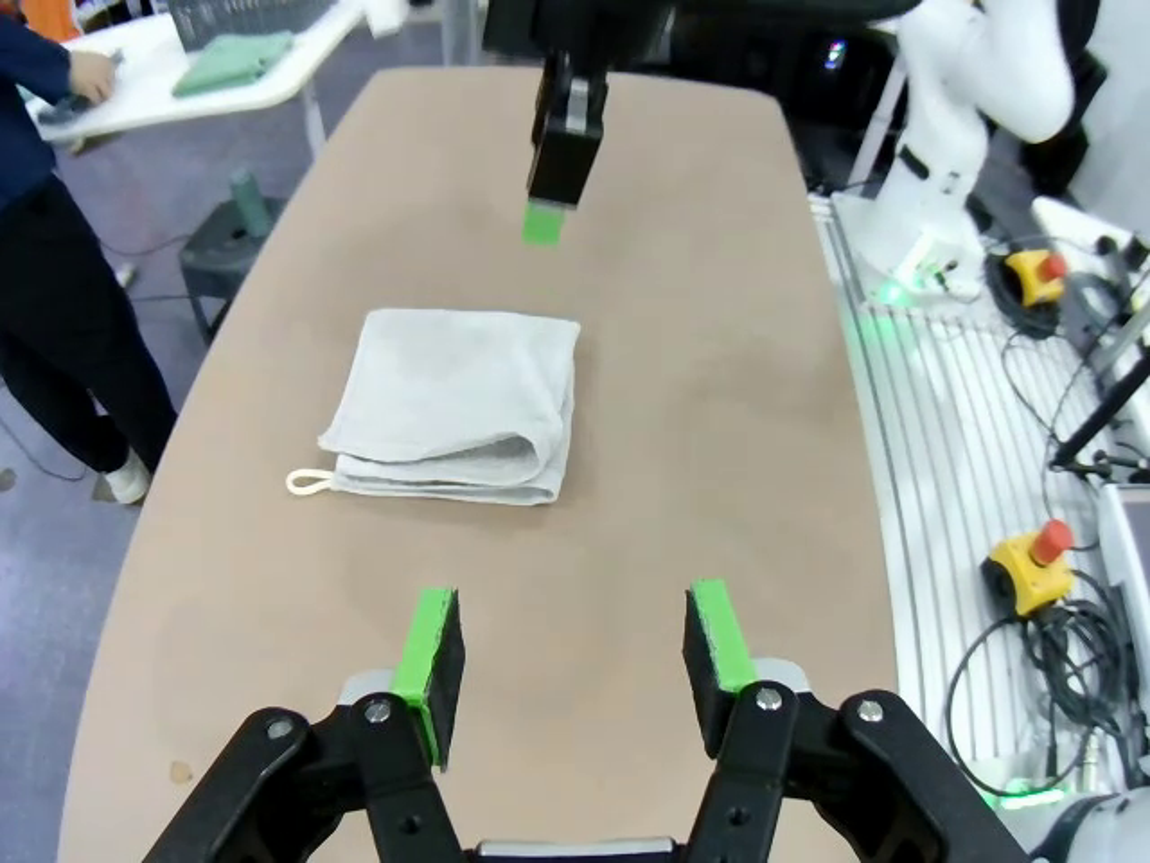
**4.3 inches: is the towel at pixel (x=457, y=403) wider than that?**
Yes

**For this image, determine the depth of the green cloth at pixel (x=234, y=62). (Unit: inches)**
33.2 inches

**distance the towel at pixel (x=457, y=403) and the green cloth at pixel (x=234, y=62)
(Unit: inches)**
32.4 inches

